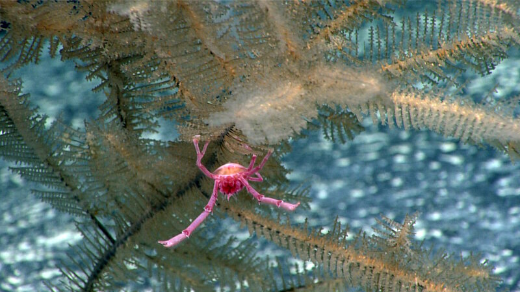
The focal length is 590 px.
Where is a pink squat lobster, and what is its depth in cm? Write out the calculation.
Position in the image: (227, 187)
Opposite edges: (158, 241), (272, 153)
Span in pixels = sqrt((272 - 158)^2 + (241 - 153)^2) = 144 px
Actual span ≈ 7.5 cm
Distance from the camera = focal length * actual span / span in pixels = 590 * 7.5 / 144 = 30.7 cm
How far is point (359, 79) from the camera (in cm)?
24.2
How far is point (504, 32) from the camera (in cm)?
29.7
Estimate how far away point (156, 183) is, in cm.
34.9
